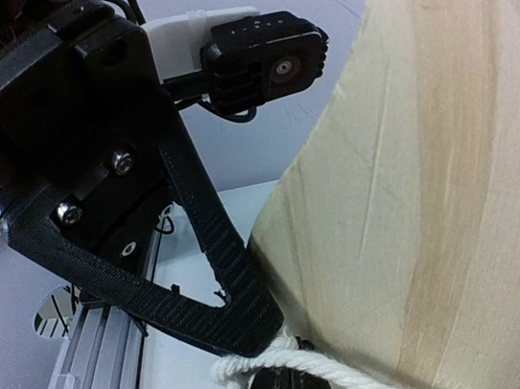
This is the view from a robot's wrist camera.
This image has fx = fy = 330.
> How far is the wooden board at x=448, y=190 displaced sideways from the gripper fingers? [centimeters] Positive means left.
-2.3
